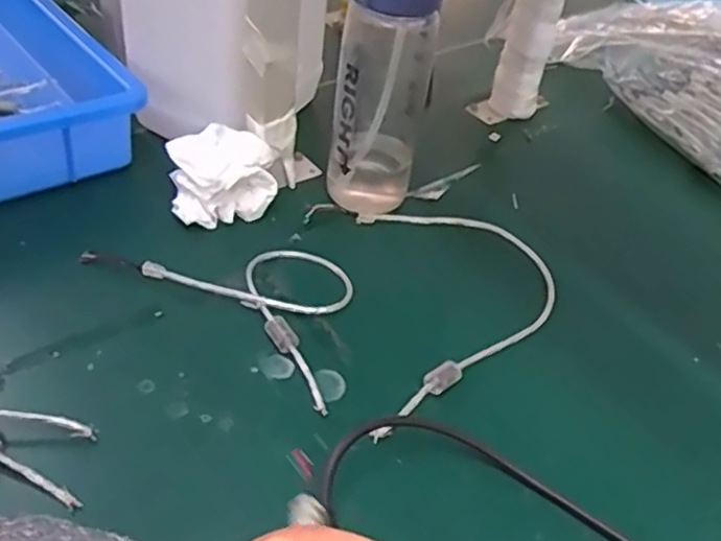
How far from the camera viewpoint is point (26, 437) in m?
0.426

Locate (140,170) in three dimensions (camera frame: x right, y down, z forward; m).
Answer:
(-0.187, -0.085, 0.595)

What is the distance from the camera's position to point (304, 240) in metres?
0.587

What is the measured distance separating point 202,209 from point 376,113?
0.548ft

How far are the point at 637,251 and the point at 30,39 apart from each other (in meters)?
0.779

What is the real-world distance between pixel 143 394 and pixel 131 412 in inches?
0.54

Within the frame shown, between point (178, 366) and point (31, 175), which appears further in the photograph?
point (31, 175)

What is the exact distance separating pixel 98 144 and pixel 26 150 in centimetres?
5.9

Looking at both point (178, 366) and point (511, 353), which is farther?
point (511, 353)

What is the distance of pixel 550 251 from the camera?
0.617m

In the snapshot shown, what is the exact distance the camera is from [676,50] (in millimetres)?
910

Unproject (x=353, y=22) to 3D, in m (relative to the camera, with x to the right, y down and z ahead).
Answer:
(-0.005, -0.187, 0.527)

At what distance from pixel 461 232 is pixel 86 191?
12.54 inches

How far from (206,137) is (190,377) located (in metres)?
0.202

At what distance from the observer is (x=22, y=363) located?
1.503ft

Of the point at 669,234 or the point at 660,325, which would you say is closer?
the point at 660,325

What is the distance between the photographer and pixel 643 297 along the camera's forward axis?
58.9 cm

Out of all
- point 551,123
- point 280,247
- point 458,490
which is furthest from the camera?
point 551,123

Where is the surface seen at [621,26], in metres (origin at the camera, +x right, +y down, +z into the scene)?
(0.350, -0.328, 0.940)

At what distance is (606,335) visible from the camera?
1.807 feet

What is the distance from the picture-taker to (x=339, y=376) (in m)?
0.489

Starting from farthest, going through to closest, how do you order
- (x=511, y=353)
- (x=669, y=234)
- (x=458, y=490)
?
(x=669, y=234) → (x=511, y=353) → (x=458, y=490)

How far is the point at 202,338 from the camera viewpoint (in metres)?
0.492
